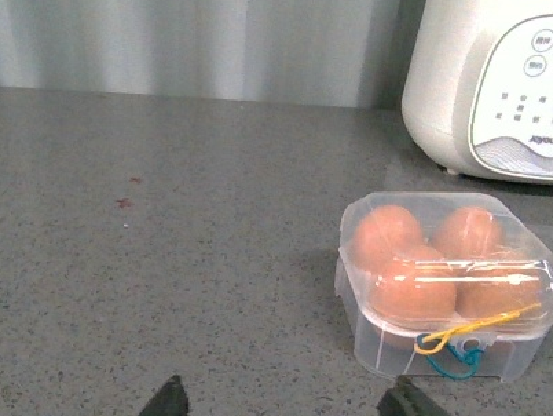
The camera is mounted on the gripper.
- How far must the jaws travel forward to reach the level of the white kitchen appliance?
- It's 37.9 centimeters.
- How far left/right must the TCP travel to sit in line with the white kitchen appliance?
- Around 23.7 centimeters to the right.
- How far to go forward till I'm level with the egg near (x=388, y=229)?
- 18.5 centimeters forward.
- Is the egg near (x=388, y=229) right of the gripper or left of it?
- Right, no doubt.
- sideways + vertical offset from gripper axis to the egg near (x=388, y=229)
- Shift 7.3 centimeters to the right and 5.2 centimeters down.
